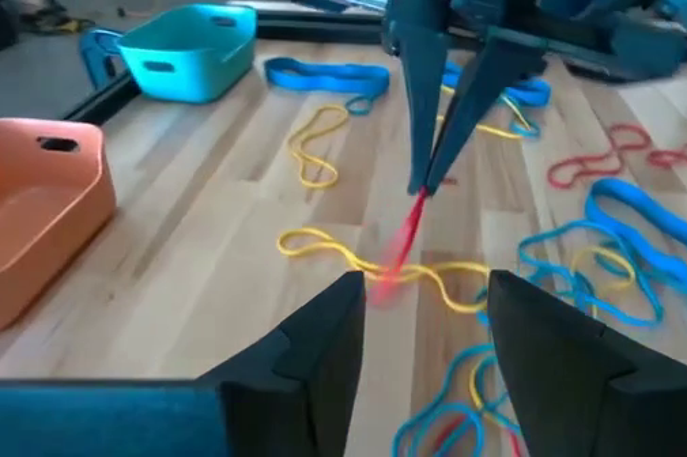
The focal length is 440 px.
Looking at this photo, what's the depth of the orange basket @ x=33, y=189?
33.4 centimeters
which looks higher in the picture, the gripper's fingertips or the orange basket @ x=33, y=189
The orange basket @ x=33, y=189
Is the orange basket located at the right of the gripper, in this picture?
No
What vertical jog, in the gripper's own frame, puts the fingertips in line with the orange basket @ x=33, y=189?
4.0 centimeters down
